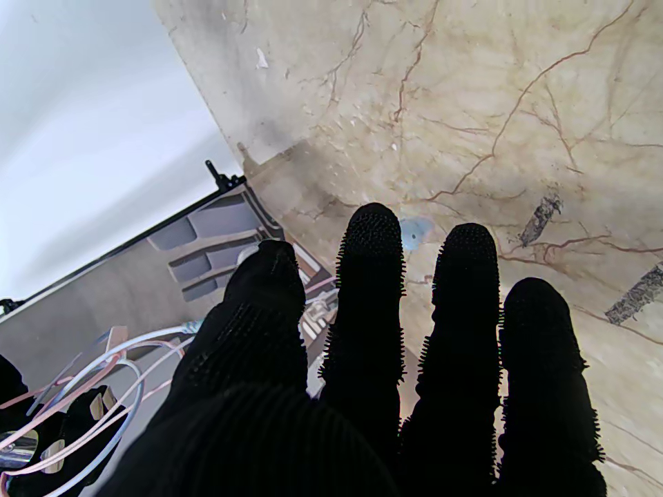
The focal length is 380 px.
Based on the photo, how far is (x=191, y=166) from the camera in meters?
1.537

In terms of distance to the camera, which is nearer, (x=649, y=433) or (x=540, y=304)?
(x=540, y=304)

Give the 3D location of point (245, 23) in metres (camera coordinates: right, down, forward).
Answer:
(-0.081, -0.212, 0.369)

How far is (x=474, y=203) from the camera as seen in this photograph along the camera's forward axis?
0.731 feet

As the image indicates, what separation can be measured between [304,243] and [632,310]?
2.080 ft

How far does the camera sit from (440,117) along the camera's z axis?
205mm

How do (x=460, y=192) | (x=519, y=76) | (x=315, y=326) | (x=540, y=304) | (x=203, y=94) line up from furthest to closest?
(x=203, y=94) > (x=315, y=326) > (x=460, y=192) > (x=519, y=76) > (x=540, y=304)

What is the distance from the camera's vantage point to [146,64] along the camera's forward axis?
1.299 m

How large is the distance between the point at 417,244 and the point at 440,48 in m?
0.170

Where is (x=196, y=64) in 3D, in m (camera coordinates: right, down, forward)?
(-0.223, -0.305, 0.649)

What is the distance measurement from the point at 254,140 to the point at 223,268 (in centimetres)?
41.1

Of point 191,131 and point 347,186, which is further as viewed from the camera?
point 191,131

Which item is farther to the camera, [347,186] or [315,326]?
[315,326]

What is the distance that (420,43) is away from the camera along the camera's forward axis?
0.188 metres

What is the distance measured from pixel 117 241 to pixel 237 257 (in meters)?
0.849

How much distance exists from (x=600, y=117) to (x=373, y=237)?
0.095m

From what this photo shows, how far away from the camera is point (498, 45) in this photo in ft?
0.496

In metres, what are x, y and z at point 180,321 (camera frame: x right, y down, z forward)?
(-0.335, 0.163, 0.857)

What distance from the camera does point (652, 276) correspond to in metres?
0.147

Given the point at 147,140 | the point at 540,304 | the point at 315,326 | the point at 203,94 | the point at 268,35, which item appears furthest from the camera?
the point at 147,140

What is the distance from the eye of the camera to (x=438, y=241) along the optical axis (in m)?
0.287

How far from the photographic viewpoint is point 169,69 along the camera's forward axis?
1.336 meters

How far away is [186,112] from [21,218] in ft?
2.215
